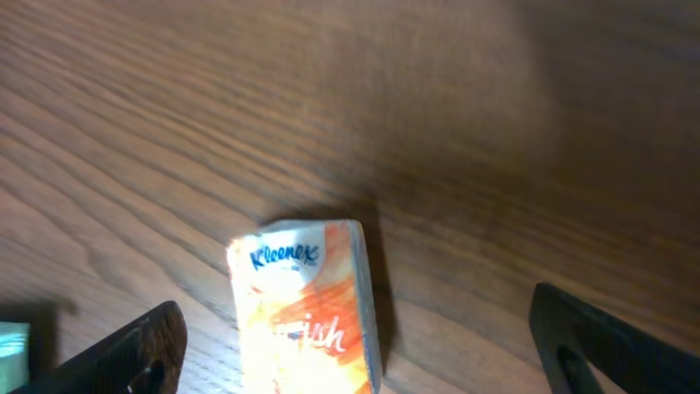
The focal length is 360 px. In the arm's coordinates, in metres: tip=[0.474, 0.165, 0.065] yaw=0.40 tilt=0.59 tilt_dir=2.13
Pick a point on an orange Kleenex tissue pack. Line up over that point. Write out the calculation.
Orange Kleenex tissue pack: at (298, 263)
Going straight down, the gripper lands at: (358, 302)
Gap right in the picture: about -0.024 m
Gap up in the picture: about 0.016 m
Picture right, in the arm's axes = (cos(yaw), sin(yaw)) = (cos(0.40), sin(0.40)) = (0.921, 0.389)
Picture up, in the arm's axes = (-sin(yaw), cos(yaw)) = (-0.389, 0.921)
Move = gap right * picture right + gap up * picture up = -0.024 * (0.921, 0.389) + 0.016 * (-0.389, 0.921) = (-0.028, 0.005) m
Goal = tip + move = (0.474, 0.165) + (-0.028, 0.005) = (0.446, 0.170) m
Distance to move = sqrt((-0.028)^2 + 0.005^2) = 0.028 m
Lined up before moving (within 0.02 m)? 0.028 >= 0.02, so no
